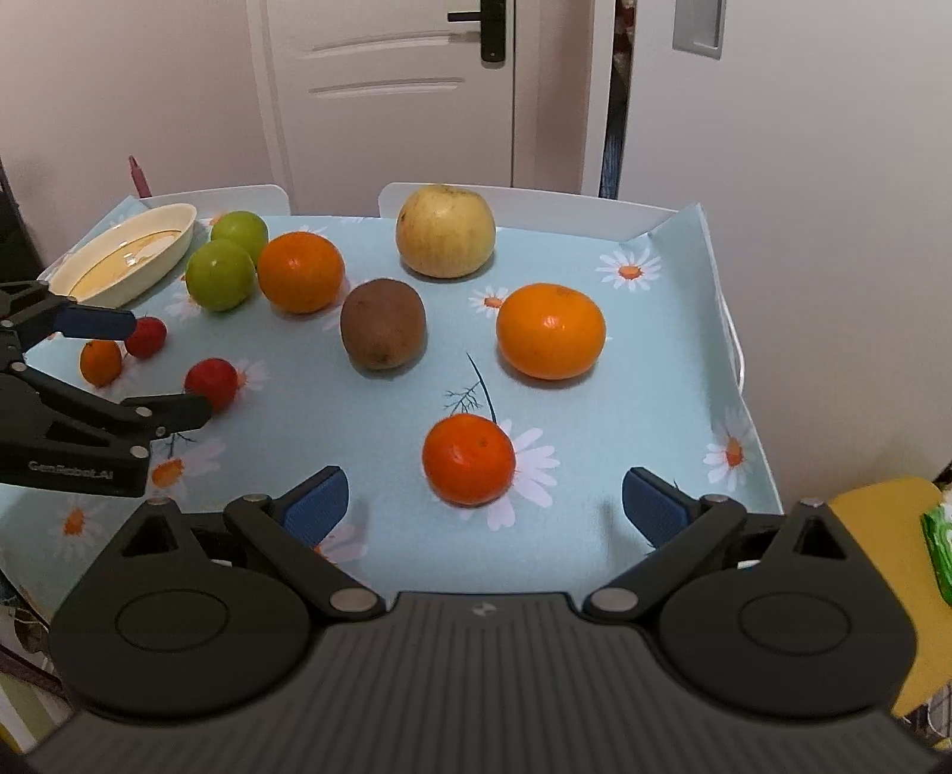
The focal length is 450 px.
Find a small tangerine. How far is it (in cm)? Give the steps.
Pixel: (468, 459)
Opposite edges: (458, 414), (480, 506)
Span in pixels = sqrt((480 - 458)^2 + (506 - 414)^2) = 95 px
True span ≈ 4.0 cm
Distance from the camera = focal length * true span / span in pixels = 450 * 4.0 / 95 = 18.9 cm
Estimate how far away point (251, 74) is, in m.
1.05
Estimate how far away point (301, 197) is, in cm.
137.7
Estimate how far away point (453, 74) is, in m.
1.02
